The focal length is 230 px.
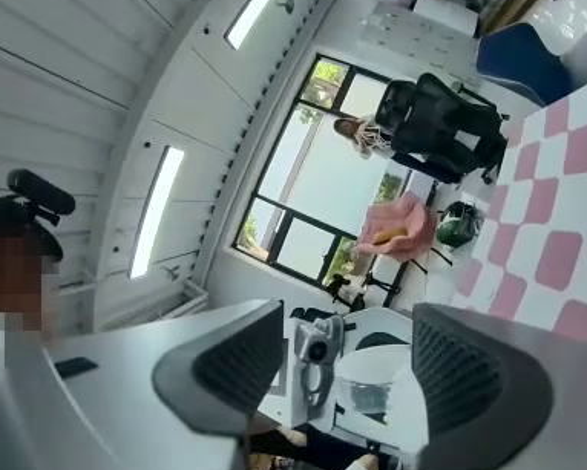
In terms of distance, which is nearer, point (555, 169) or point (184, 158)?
point (555, 169)

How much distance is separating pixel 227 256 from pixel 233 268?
8.29 inches

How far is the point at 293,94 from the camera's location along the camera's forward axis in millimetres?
3233

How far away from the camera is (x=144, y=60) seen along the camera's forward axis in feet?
4.51

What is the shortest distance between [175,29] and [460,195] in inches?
122.60

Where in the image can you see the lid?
[380,397]

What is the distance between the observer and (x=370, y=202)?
10.988ft

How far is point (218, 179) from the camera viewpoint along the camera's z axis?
3259mm

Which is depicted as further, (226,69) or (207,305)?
(207,305)

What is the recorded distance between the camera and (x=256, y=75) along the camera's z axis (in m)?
2.69

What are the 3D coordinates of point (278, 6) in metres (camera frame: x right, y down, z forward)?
(-0.356, -2.859, 2.123)

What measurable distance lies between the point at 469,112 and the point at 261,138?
9.465 ft

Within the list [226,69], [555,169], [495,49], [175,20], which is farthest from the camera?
[226,69]

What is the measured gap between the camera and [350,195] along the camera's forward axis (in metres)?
3.40

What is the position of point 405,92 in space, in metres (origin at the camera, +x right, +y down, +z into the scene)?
(0.612, -0.799, 1.035)

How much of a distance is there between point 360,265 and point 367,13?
164.06 inches

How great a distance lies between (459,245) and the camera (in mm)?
1756

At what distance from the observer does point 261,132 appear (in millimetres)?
3211
